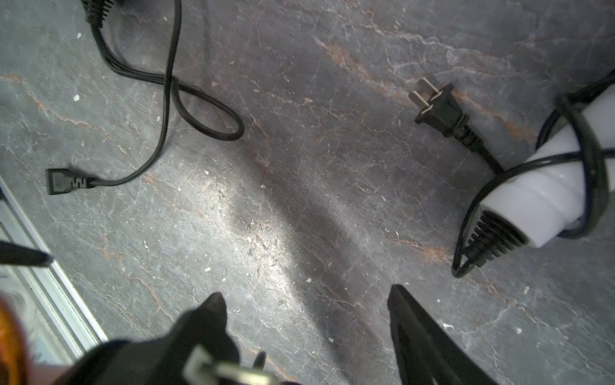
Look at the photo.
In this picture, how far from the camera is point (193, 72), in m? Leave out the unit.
0.200
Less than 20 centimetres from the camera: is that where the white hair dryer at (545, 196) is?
yes
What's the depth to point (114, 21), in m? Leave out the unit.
0.214
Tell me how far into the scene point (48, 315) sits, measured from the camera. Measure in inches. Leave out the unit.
10.5
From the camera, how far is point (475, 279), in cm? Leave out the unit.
16.3
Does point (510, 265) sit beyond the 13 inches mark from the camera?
no
